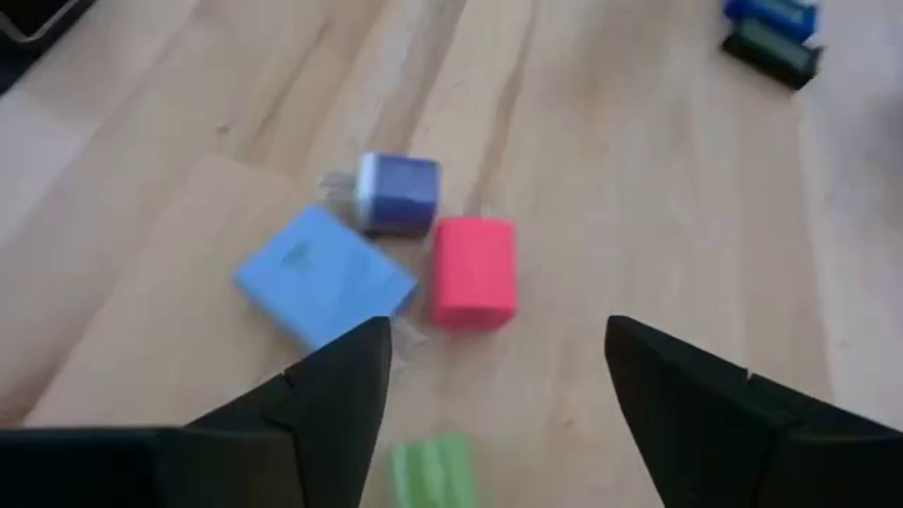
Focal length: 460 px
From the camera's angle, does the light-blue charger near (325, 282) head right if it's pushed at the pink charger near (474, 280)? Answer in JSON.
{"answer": "yes"}

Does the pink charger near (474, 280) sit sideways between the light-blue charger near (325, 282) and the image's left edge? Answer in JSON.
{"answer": "no"}

